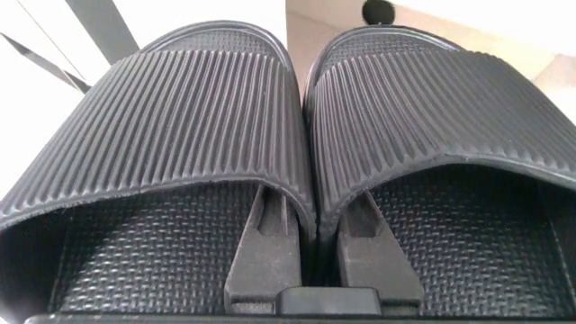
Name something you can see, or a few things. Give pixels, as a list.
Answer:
- black slippers [297,117]

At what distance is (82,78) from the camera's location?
775 mm
